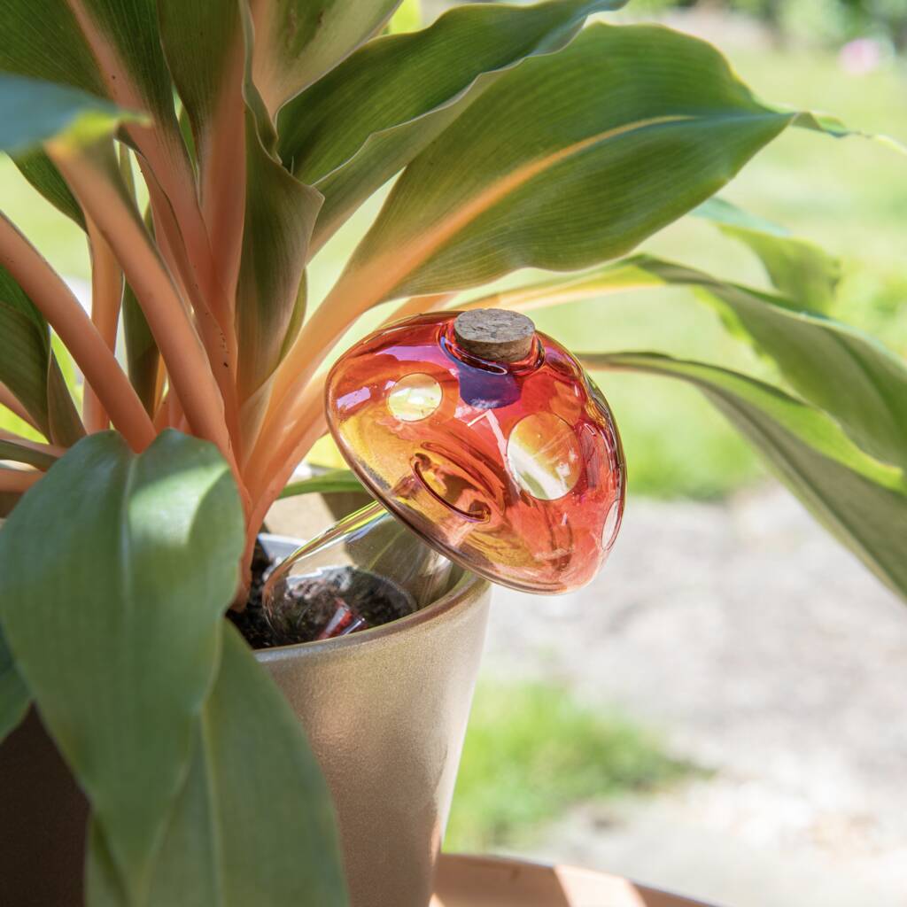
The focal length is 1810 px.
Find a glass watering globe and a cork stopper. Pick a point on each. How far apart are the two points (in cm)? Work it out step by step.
Glass watering globe: at (455, 473), depth ≈ 42.9 cm
Cork stopper: at (494, 334), depth ≈ 43.5 cm
Difference across the image ≈ 3.5 cm
Depth difference = 43.5 − 42.9 = 0.6 cm
Distance = √(difference across the image² + depth difference²) = √(3.5² + 0.6²) = 3.6 cm
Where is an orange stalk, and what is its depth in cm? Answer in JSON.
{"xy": [151, 296], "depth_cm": 43.3}
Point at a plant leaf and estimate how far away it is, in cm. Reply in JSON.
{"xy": [563, 165], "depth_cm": 50.8}
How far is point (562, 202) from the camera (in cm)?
50.4
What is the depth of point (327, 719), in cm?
43.2
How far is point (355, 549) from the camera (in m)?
0.490
